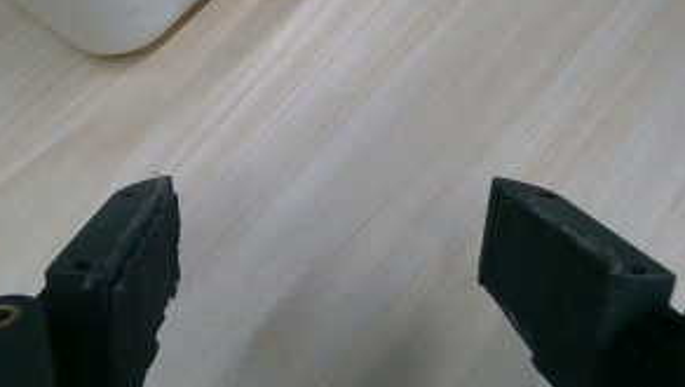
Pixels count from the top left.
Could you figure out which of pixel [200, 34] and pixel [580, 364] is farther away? pixel [200, 34]
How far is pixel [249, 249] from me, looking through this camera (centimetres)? roughly 14.1cm
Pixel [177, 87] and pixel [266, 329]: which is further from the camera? pixel [177, 87]
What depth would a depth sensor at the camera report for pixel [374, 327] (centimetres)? roughly 13.1cm
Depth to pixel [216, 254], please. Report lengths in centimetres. roughly 14.1cm
